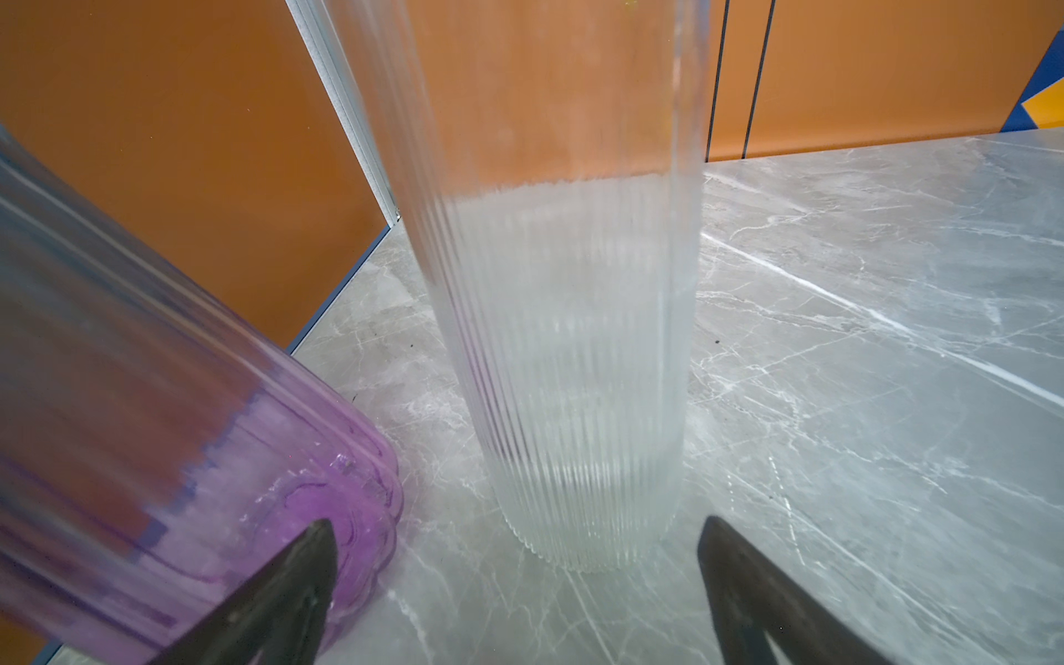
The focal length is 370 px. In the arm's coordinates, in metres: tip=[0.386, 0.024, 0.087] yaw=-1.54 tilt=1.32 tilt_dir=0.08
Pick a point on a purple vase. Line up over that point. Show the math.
Purple vase: pixel (190, 471)
Going straight down, the gripper lands at: (550, 623)
Gap right in the image ≈ -0.091 m
Gap up in the image ≈ 0.019 m
Image right, in the arm's axes = (cos(yaw), sin(yaw)) = (cos(-1.54), sin(-1.54)) = (0.031, -1.000)
Image up, in the arm's axes = (-sin(yaw), cos(yaw)) = (1.000, 0.031)
Move = gap right × image right + gap up × image up = -0.091 × (0.031, -1.000) + 0.019 × (1.000, 0.031) = (0.016, 0.092) m
New position = tip + move = (0.386, 0.024) + (0.016, 0.092) = (0.402, 0.116) m
Length of the move = √(0.016² + 0.092²) = 0.093 m
Lined up before moving (within 0.02 m)? 0.093 ≥ 0.02, so no
